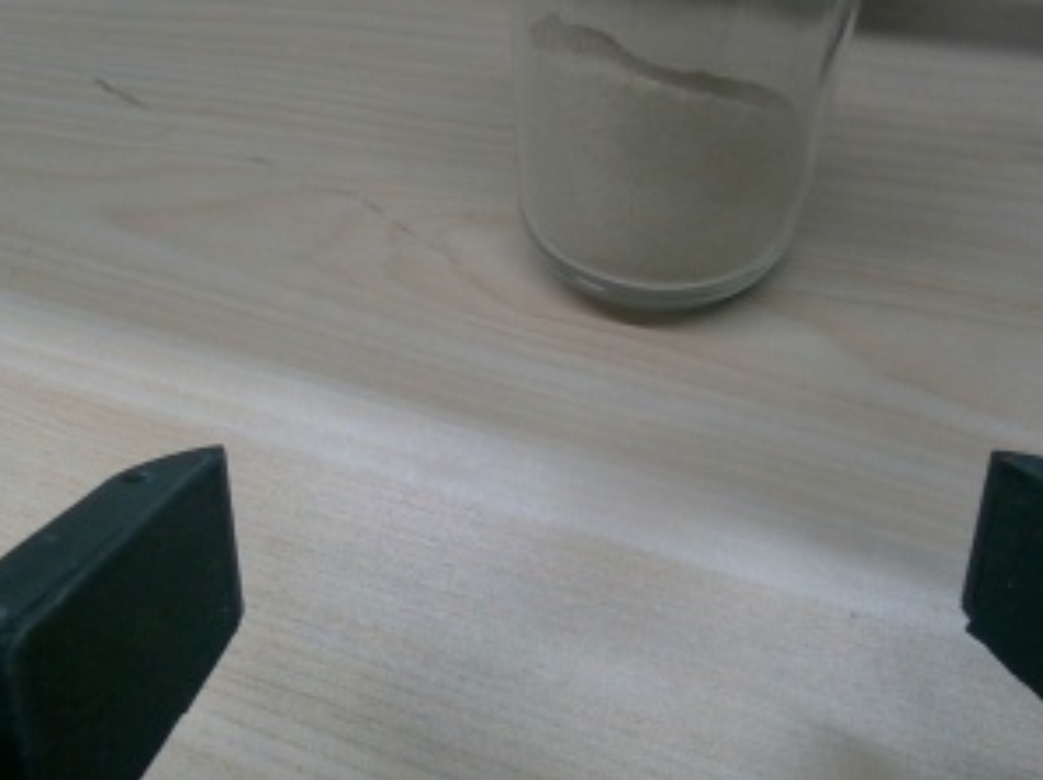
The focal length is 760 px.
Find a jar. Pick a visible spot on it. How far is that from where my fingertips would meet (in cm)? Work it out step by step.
Where the fingertips would meet: at (587, 463), depth ~ 11.2 cm
Jar: at (673, 89), depth ~ 14.5 cm
Forward = object depth - fingertip depth = 14.5 - 11.2 = 3.3 cm
Right of the fingertips ~ 1.9 cm
Down from the fingertips ~ -7.0 cm
Total distance = sqrt(forward**2 + right**2 + down**2) = sqrt(3.3**2 + 1.9**2 + (-7.0)**2) = 8.0 cm
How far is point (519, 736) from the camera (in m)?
0.131
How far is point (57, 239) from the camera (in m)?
0.213
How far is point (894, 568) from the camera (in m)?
0.148
